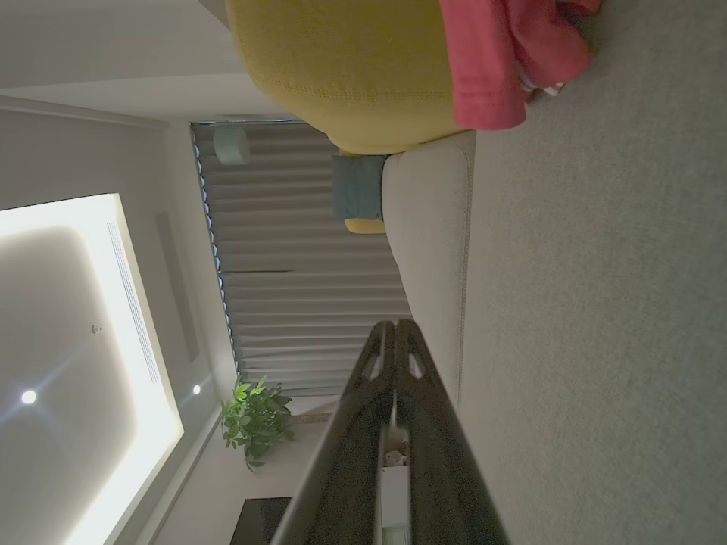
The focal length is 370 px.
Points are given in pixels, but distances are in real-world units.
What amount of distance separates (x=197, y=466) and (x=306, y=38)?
394.9 centimetres

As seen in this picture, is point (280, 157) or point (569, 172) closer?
point (569, 172)

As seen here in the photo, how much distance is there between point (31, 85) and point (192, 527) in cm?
304.1

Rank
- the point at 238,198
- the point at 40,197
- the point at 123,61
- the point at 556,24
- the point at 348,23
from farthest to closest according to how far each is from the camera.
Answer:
the point at 238,198, the point at 40,197, the point at 123,61, the point at 348,23, the point at 556,24

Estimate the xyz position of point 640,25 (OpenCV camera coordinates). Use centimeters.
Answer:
(11.0, -9.9, 14.4)

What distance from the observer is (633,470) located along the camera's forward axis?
0.15 meters

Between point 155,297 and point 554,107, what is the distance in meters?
3.80

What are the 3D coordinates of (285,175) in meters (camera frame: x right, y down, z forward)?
(-0.743, -0.928, 3.759)

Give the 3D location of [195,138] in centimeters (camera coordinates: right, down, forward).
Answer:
(-155.4, -124.5, 368.3)

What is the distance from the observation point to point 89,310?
2.88 meters

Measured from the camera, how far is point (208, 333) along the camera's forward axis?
164.58 inches

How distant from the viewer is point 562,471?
0.659 feet

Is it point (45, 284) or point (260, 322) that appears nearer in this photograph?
point (45, 284)

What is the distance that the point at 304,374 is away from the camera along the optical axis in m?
4.34

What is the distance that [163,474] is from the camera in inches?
127.25

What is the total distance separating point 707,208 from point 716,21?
0.196 ft

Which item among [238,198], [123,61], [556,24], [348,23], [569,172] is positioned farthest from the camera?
[238,198]

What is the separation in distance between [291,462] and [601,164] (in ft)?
12.37

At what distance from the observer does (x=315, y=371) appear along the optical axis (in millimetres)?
4323

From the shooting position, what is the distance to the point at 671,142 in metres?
0.13

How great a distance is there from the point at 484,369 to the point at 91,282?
11.009 feet

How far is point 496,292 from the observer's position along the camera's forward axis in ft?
0.99

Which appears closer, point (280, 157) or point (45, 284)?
point (45, 284)
